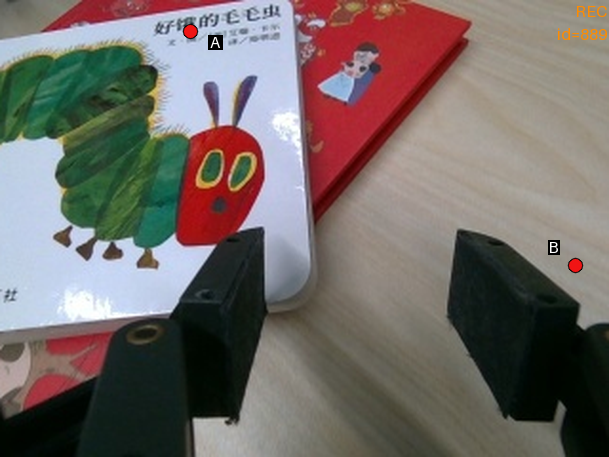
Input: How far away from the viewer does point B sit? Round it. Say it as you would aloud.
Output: twelve centimetres
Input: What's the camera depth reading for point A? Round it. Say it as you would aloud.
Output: sixteen centimetres
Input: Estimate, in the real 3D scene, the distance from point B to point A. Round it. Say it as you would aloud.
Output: fifteen centimetres
